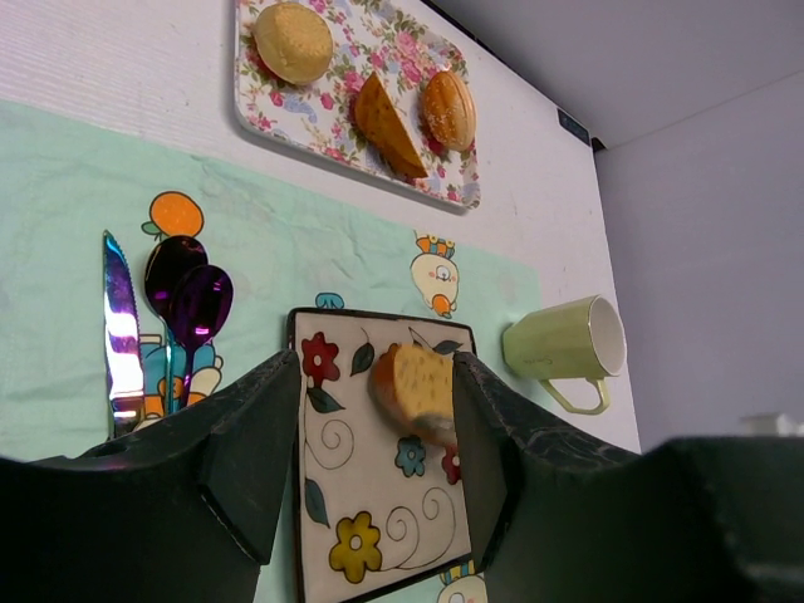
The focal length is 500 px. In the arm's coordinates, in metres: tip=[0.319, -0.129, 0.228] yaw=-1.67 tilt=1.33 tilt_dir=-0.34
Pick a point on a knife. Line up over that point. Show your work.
Knife: at (123, 364)
Where the gripper would land: (140, 421)
Offset right in the picture ~ -0.015 m
Offset up in the picture ~ 0.032 m
Picture right, in the arm's axes = (cos(yaw), sin(yaw)) = (cos(-1.67), sin(-1.67)) = (-0.099, -0.995)
Picture up, in the arm's axes = (-sin(yaw), cos(yaw)) = (0.995, -0.099)
Move = offset right * picture right + offset up * picture up = -0.015 * (-0.099, -0.995) + 0.032 * (0.995, -0.099) = (0.033, 0.012) m
New position = tip + move = (0.319, -0.129) + (0.033, 0.012) = (0.352, -0.117) m
Length of the move = sqrt(0.033**2 + 0.012**2) = 0.035 m
Lined up already (within 0.02 m)? 0.035 >= 0.02, so no
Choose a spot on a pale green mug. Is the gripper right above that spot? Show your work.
Pale green mug: at (573, 339)
Where the gripper would land: (140, 421)
Offset right in the picture ~ 0.349 m
Offset up in the picture ~ 0.099 m
Picture right, in the arm's axes = (cos(yaw), sin(yaw)) = (cos(-1.67), sin(-1.67)) = (-0.099, -0.995)
Picture up, in the arm's axes = (-sin(yaw), cos(yaw)) = (0.995, -0.099)
Move = offset right * picture right + offset up * picture up = 0.349 * (-0.099, -0.995) + 0.099 * (0.995, -0.099) = (0.064, -0.357) m
New position = tip + move = (0.319, -0.129) + (0.064, -0.357) = (0.383, -0.486) m
Length of the move = sqrt(0.064**2 + (-0.357)**2) = 0.363 m
Lined up (within 0.02 m)? 0.363 >= 0.02, so no
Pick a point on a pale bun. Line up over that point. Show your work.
Pale bun: at (292, 37)
Where the gripper would land: (140, 421)
Offset right in the picture ~ 0.043 m
Offset up in the picture ~ 0.293 m
Picture right, in the arm's axes = (cos(yaw), sin(yaw)) = (cos(-1.67), sin(-1.67)) = (-0.099, -0.995)
Picture up, in the arm's axes = (-sin(yaw), cos(yaw)) = (0.995, -0.099)
Move = offset right * picture right + offset up * picture up = 0.043 * (-0.099, -0.995) + 0.293 * (0.995, -0.099) = (0.287, -0.072) m
New position = tip + move = (0.319, -0.129) + (0.287, -0.072) = (0.606, -0.201) m
Length of the move = sqrt(0.287**2 + (-0.072)**2) = 0.296 m
Lined up already (within 0.02 m)? 0.296 >= 0.02, so no
